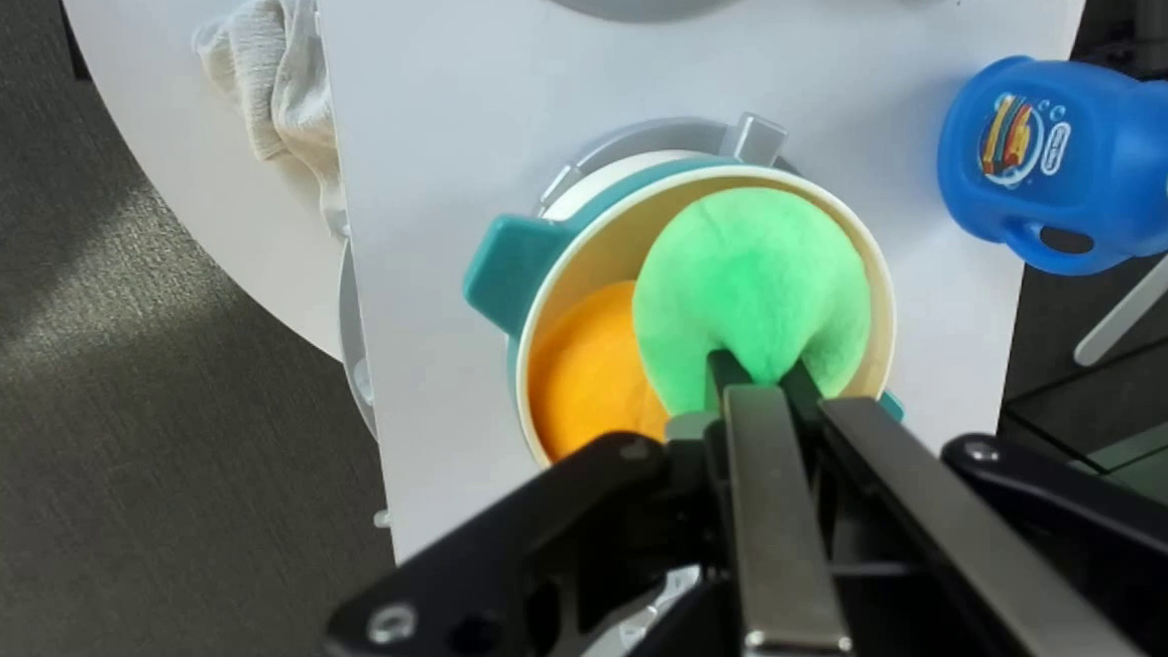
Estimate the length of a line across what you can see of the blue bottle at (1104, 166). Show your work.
Actual span ≈ 7.0 cm
Edge pixels: (1080, 273), (1125, 76)
Span in the image = √((1125 - 1080)² + (273 - 76)²) = 202 px
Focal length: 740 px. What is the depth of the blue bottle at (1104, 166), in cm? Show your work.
Distance = focal length × actual span / span in the image = 740 × 7.0 / 202 = 25.6 cm
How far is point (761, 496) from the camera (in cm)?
9.9
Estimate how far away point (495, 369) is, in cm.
30.3
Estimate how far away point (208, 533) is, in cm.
155.1
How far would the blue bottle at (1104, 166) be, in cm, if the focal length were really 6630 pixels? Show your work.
Distance = focal length × actual span / span in the image = 6630 × 7.0 / 202 = 229.8 cm
